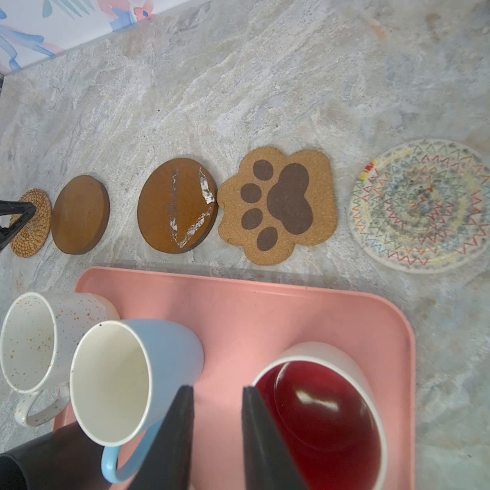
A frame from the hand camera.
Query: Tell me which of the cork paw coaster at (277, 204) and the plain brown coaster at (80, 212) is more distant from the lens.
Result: The plain brown coaster.
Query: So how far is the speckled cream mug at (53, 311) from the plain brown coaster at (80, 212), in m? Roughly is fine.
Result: 0.18 meters.
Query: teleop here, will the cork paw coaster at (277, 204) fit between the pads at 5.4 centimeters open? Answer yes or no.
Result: No.
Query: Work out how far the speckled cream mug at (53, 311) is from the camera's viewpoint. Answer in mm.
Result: 264 millimeters.
